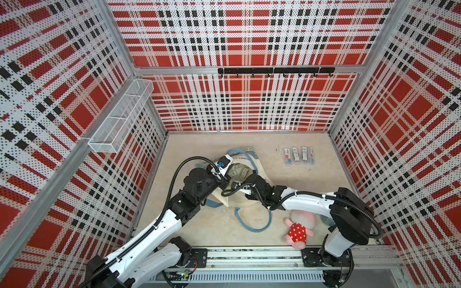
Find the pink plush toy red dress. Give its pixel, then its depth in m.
(297, 235), 0.749 m
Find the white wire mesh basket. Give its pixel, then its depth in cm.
(109, 138), 69.4 cm
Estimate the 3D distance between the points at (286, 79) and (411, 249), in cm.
93.6
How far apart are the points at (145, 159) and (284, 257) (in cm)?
90.4
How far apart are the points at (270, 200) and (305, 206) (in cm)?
12.6
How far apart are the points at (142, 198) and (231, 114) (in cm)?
73.6
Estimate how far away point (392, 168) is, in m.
0.779
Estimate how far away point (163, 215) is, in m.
0.505
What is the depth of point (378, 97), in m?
0.857
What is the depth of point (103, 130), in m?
0.685
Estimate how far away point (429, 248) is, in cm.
63.1
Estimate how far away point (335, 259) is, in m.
0.634
